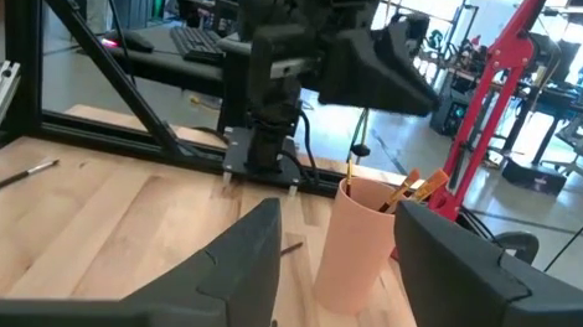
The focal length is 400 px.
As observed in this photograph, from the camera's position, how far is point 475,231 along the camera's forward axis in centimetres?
64.3

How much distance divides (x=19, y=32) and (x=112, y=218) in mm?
299

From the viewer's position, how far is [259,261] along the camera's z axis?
7.8 cm

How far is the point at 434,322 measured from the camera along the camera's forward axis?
0.08 m

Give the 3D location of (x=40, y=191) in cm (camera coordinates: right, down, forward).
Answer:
(-30.2, 3.4, 49.1)

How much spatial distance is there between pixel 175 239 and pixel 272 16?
276 millimetres

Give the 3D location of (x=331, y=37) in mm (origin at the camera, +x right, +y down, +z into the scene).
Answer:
(29, -90, 287)

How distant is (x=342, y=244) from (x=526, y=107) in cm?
443.4

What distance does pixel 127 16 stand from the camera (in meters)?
5.00

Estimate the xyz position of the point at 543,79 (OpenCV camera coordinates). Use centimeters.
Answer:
(247.7, -82.1, 381.4)

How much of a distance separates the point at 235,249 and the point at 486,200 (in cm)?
376.2

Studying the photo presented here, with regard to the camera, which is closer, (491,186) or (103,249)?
(103,249)

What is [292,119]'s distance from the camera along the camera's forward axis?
1.999 ft

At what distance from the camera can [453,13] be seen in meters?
4.75

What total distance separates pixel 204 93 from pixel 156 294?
1.01 metres

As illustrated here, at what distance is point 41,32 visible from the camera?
567 millimetres

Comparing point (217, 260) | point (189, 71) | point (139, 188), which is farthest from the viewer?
point (189, 71)

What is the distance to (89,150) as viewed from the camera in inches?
24.26

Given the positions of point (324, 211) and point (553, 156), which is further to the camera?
point (553, 156)

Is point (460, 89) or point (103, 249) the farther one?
point (460, 89)

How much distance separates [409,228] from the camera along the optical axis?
92mm

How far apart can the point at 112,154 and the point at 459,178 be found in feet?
1.71

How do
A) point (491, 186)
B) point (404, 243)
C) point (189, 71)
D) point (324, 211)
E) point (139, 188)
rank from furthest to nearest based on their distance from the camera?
point (491, 186) > point (189, 71) > point (324, 211) > point (139, 188) > point (404, 243)
